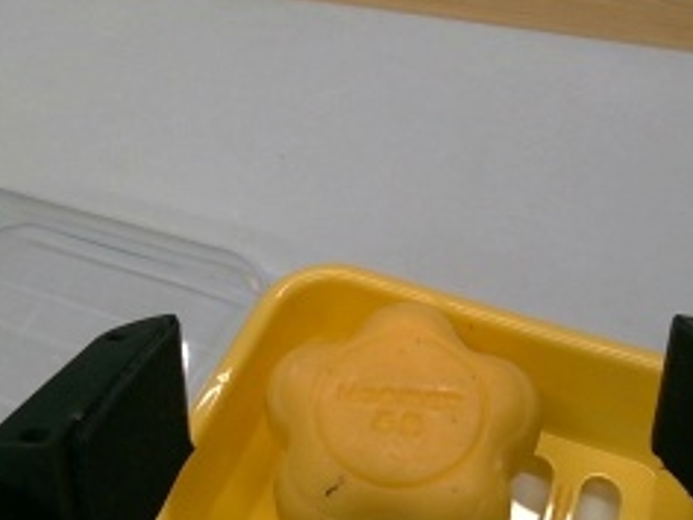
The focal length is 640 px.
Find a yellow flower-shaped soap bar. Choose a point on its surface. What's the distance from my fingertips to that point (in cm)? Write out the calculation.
Where the fingertips would meet: pixel (416, 365), depth ≈ 11.2 cm
Yellow flower-shaped soap bar: pixel (403, 412), depth ≈ 13.9 cm
Forward = object depth - fingertip depth = 13.9 - 11.2 = 2.7 cm
Right of the fingertips ≈ -0.1 cm
Down from the fingertips ≈ 1.2 cm
Total distance = √(forward² + right² + down²) = √(2.7² + (-0.1)² + 1.2²) = 3.0 cm
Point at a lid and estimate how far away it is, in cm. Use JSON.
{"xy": [19, 274], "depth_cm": 23.0}
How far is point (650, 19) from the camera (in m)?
0.332
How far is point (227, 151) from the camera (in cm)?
26.3
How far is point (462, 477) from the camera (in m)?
0.131
